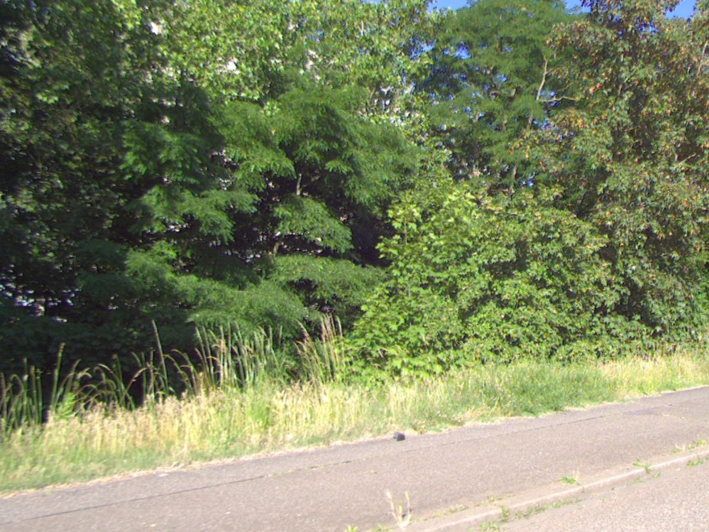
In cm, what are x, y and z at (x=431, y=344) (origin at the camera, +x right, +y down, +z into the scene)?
(135, 131, 1211)

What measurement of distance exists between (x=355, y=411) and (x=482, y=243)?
5386 mm

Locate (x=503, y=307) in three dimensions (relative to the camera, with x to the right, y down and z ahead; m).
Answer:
(2.67, 0.71, 12.32)

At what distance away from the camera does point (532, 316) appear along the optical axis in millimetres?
12226

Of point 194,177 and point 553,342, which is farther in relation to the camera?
point 194,177

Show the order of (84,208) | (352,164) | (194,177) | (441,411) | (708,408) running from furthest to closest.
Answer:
(352,164) → (84,208) → (194,177) → (708,408) → (441,411)

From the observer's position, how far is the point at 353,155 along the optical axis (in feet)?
63.7

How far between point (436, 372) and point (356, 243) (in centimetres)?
1579

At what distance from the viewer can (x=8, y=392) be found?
14171mm

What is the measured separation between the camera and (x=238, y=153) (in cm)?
1836

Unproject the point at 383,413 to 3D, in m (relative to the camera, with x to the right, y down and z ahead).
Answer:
(0.36, 1.68, 8.27)

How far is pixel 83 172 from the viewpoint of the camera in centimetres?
2171

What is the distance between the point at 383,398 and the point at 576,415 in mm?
2552

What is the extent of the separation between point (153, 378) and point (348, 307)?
373 inches

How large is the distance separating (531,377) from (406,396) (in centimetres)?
203

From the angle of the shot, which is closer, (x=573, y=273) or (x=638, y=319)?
(x=573, y=273)

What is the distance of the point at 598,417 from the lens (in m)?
8.67

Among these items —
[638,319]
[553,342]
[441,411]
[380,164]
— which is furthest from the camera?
[380,164]

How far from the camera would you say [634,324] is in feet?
48.8

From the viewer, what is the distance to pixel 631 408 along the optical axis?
30.6 feet

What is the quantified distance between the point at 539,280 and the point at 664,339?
14.6ft

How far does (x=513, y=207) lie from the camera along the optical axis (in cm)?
1324

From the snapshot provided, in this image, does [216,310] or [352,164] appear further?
[352,164]
